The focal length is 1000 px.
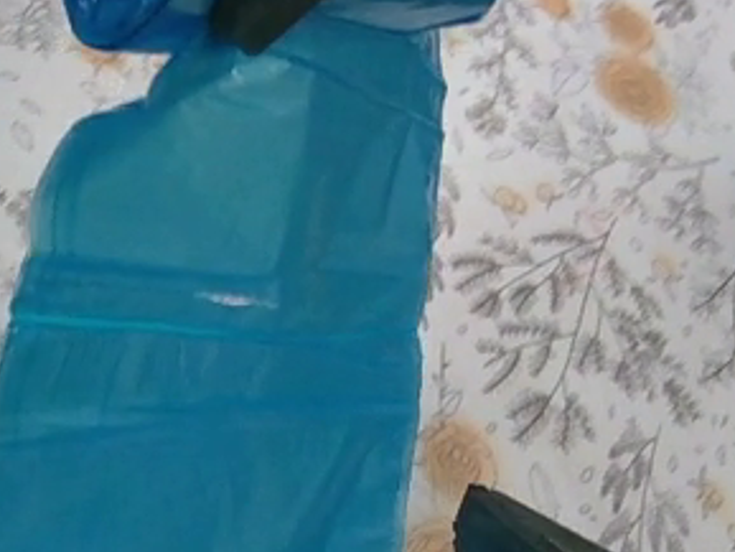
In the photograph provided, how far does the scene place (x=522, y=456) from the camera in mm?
342

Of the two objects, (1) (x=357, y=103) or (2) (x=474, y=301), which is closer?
(1) (x=357, y=103)

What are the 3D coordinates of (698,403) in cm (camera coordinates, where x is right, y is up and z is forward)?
(11.9, -4.8, 38.9)

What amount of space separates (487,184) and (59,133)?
0.166 meters

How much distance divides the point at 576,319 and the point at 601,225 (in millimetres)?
52

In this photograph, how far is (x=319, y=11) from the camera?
16.9 cm

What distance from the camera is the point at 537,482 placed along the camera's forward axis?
1.112 feet

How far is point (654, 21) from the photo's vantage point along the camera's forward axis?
513 mm

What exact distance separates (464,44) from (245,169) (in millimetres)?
305

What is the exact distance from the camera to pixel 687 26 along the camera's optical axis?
52.2cm

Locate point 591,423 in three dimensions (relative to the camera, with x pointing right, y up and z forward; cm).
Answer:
(7.7, -5.2, 36.3)

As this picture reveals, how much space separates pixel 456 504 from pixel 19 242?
162 millimetres

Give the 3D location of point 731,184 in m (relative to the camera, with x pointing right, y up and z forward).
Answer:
(0.153, 0.038, 0.468)

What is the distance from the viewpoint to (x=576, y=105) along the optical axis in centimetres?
45.5

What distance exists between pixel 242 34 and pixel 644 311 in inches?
11.80

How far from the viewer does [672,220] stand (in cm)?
44.0

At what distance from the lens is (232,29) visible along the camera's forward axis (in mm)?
131

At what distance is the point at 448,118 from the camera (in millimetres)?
418

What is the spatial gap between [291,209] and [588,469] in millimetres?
219
